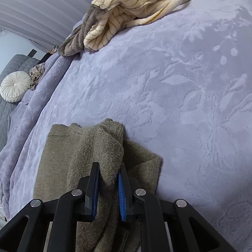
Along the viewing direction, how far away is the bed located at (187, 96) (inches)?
Close to 5.0 in.
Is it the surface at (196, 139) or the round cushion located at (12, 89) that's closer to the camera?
The surface at (196, 139).
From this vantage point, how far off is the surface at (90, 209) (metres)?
That's 0.062 m.
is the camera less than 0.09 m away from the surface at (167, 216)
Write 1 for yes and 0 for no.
1
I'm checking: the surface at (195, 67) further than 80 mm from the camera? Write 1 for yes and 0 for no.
1
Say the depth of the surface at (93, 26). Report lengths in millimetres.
Maybe 274 mm.
